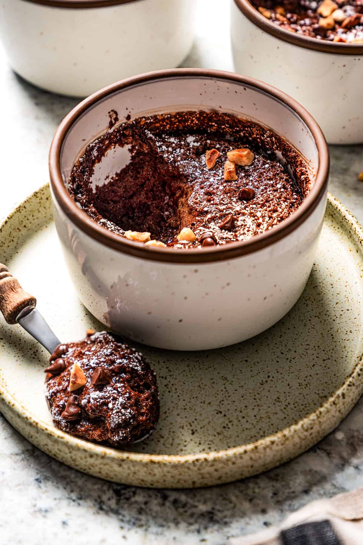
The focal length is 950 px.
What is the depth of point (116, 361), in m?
0.32
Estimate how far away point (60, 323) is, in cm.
34.8
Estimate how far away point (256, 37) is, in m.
0.42
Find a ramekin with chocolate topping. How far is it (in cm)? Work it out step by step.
Pixel: (189, 204)
Endpoints: (189, 69), (189, 348)
Size in pixels = 348 - 69 = 279 px
Physical size ≈ 10.1 cm
Depth = focal length * physical size / size in pixels = 950 * 10.1 / 279 = 34.4 cm
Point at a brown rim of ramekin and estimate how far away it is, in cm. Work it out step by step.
Pixel: (186, 253)
Endpoints: (51, 181), (327, 177)
Size in pixels = sqrt((327 - 51)^2 + (181 - 177)^2) = 276 px
Physical size ≈ 9.1 cm
Depth = focal length * physical size / size in pixels = 950 * 9.1 / 276 = 31.3 cm
